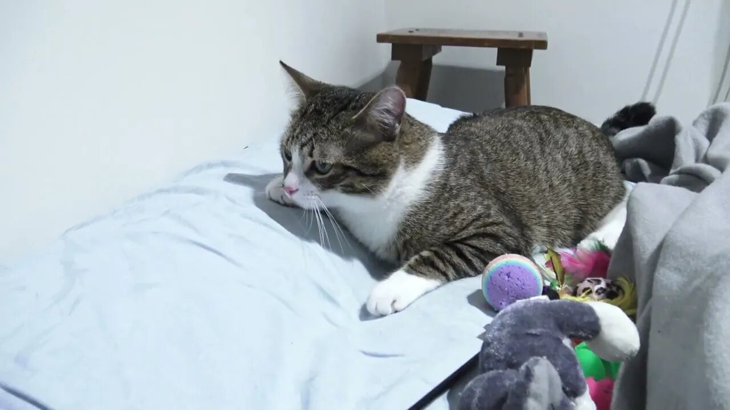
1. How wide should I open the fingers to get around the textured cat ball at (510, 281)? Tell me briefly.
Roughly 1.6 in.
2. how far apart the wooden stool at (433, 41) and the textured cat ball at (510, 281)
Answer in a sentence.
They're about 27.2 in apart.
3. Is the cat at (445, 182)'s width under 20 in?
Yes.
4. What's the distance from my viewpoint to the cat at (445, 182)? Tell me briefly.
Depth: 28.0 in.
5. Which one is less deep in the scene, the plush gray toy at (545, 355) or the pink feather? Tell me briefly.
Closer: the plush gray toy
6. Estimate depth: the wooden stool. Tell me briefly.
Depth: 46.7 in.
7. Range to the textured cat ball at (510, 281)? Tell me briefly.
23.2 in.
